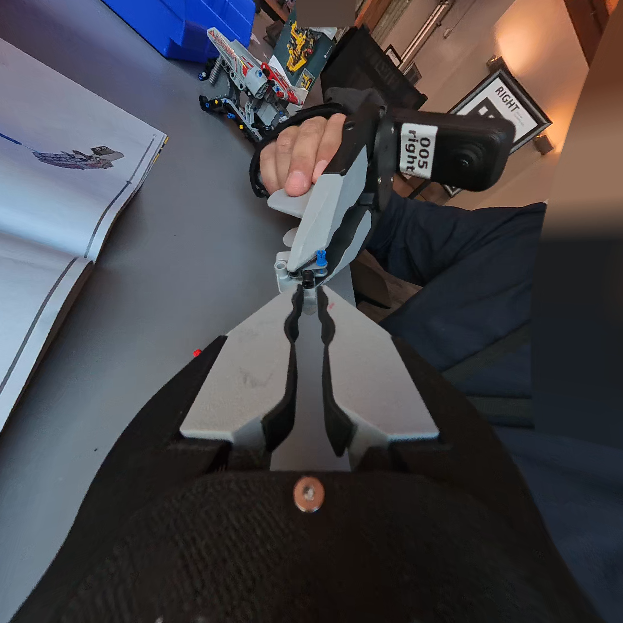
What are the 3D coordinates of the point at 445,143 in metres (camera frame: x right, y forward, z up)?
(0.100, 0.195, 0.125)

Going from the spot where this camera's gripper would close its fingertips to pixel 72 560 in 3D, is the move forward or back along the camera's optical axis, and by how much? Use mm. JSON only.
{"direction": "back", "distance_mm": 108}

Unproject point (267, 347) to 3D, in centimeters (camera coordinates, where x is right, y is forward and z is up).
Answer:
(-1.5, 9.0, -1.2)

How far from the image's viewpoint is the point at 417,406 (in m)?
0.071

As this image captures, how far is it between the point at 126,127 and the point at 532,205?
0.479 meters

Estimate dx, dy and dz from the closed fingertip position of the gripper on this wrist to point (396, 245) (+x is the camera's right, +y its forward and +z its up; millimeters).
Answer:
(141, 280, 94)

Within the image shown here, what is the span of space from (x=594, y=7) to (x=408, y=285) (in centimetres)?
488.5

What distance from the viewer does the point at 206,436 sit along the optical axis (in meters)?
0.064

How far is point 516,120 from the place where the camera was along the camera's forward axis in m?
0.811

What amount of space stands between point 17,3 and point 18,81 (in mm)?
128

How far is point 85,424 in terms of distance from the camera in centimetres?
11.9

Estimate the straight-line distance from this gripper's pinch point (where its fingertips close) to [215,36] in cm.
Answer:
35.2

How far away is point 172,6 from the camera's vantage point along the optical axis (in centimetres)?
31.6

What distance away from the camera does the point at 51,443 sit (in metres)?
0.110

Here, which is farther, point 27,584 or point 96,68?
point 96,68

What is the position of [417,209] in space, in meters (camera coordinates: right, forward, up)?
(0.171, 0.419, 0.164)

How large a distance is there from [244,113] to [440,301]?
1.176 ft

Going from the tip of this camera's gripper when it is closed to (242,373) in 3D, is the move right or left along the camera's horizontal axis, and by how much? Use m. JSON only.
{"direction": "left", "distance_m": 0.021}

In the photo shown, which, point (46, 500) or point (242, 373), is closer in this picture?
point (242, 373)

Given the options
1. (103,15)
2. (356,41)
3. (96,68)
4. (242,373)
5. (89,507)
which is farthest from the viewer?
(356,41)

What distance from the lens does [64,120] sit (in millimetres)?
200

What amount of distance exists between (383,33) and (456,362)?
20.882 feet

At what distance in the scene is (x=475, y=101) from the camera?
85.1 centimetres

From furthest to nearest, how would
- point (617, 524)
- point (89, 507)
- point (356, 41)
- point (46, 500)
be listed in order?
point (356, 41), point (617, 524), point (46, 500), point (89, 507)

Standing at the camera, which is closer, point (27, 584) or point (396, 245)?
point (27, 584)

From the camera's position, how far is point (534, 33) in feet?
12.043

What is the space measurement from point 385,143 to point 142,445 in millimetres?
228
